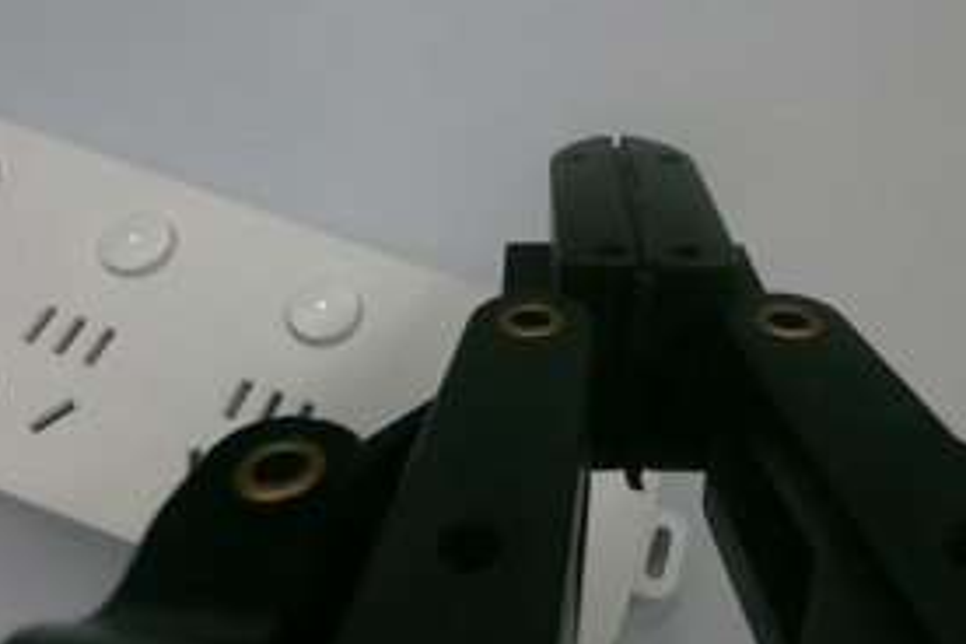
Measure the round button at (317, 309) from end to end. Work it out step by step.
Physical size ≈ 1.4 cm
Edges: (288, 309), (362, 309)
Apparent size = 362 − 288 = 74 px
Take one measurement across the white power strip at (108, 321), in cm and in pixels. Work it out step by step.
Physical size ≈ 6.9 cm
Edges: (45, 506), (160, 175)
Apparent size = √((160 − 45)² + (506 − 175)²) = 350 px
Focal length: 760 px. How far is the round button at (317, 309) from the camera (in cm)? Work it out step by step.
Distance from the camera = focal length × physical size ÷ apparent size = 760 × 1.4 ÷ 74 = 14.4 cm
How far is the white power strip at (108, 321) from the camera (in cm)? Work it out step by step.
Distance from the camera = focal length × physical size ÷ apparent size = 760 × 6.9 ÷ 350 = 15.0 cm
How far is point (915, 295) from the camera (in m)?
0.21
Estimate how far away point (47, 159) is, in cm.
16.4
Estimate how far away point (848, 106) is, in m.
0.25
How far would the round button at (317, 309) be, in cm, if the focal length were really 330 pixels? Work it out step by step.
Distance from the camera = focal length × physical size ÷ apparent size = 330 × 1.4 ÷ 74 = 6.2 cm
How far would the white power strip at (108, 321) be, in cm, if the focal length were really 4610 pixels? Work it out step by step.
Distance from the camera = focal length × physical size ÷ apparent size = 4610 × 6.9 ÷ 350 = 90.9 cm
